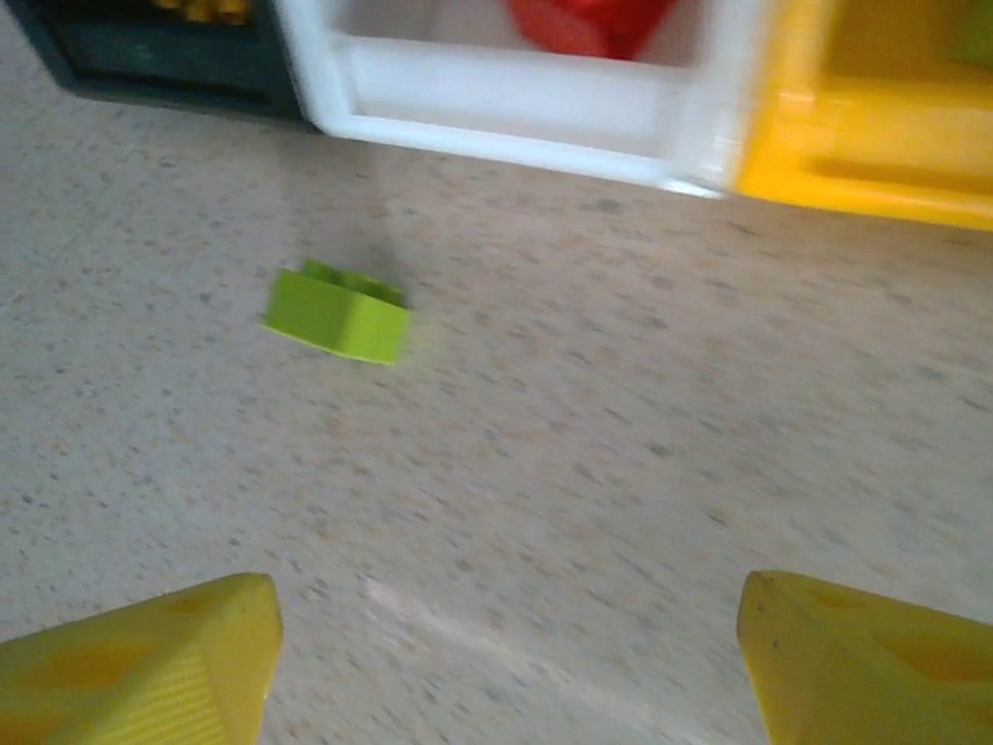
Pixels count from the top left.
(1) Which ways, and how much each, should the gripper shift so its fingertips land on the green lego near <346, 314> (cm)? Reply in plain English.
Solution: Estimate: 4.6 cm to the left, 1.2 cm up and 9.6 cm forward.
